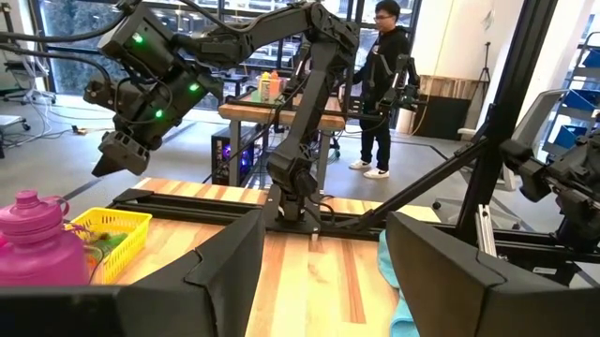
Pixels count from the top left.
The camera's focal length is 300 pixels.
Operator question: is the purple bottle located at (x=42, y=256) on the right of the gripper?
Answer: No
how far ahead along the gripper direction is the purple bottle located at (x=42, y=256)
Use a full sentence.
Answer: Moving straight along its axis, the tool tip reaches the level of the purple bottle located at (x=42, y=256) after 6.0 in.
